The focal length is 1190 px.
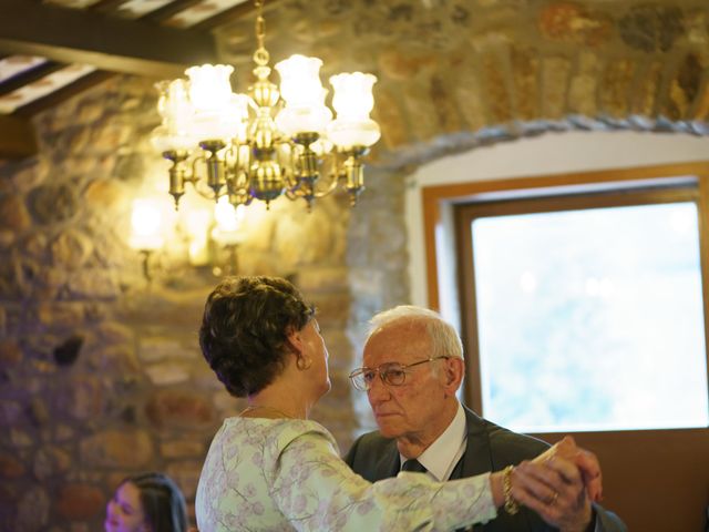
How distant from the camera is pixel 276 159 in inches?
188

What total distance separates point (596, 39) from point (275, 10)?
146 centimetres

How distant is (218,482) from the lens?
7.12 feet

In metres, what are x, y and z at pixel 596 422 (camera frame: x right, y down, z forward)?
(1.20, 0.78, 5.89)

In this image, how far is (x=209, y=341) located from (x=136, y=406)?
3.41 m

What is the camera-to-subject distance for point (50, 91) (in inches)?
222

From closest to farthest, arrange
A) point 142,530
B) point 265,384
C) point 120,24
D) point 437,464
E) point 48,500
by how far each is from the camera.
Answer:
1. point 265,384
2. point 437,464
3. point 142,530
4. point 120,24
5. point 48,500

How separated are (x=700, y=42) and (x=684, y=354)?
5.60ft

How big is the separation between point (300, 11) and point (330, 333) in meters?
1.44

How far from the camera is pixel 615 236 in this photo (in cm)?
584

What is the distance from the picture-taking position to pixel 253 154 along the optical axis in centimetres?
401

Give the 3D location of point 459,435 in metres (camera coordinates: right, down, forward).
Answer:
(0.24, 0.39, 2.74)

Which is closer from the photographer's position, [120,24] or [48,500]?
[120,24]

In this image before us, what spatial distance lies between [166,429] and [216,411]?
0.92ft

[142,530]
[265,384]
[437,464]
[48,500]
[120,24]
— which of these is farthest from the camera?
[48,500]

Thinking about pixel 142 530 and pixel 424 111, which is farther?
pixel 424 111

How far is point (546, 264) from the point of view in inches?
235

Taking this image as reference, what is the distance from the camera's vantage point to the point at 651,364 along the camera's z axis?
582 cm

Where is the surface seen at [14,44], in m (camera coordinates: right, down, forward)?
(-1.25, -0.81, 4.36)

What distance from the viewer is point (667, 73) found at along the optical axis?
4719 mm

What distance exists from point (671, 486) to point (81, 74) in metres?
3.38

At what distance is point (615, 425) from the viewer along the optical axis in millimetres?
5840
